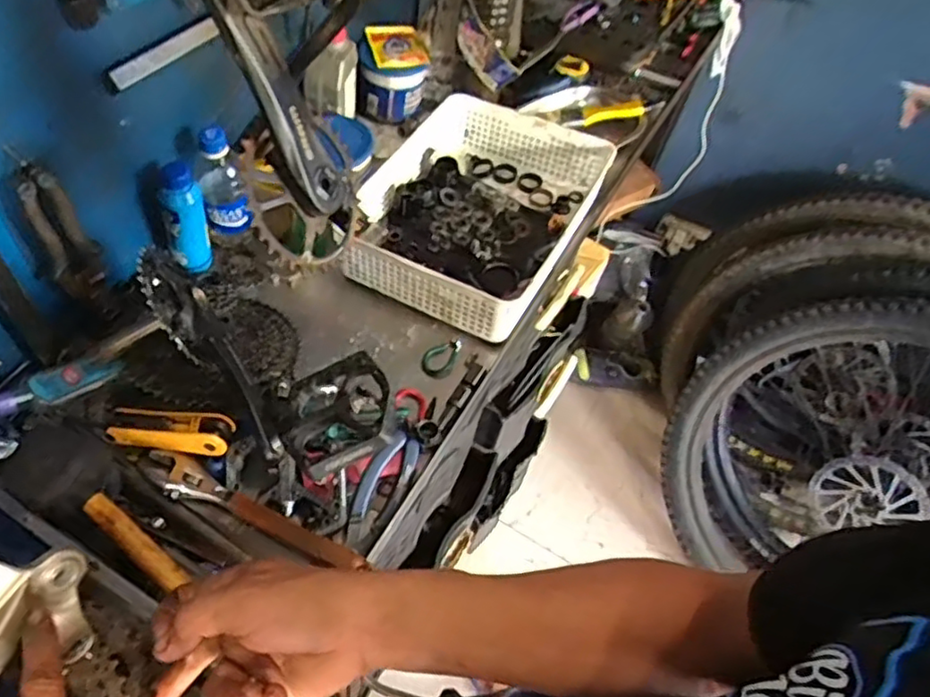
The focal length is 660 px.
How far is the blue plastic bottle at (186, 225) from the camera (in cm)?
78.9
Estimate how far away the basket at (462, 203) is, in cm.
86.5
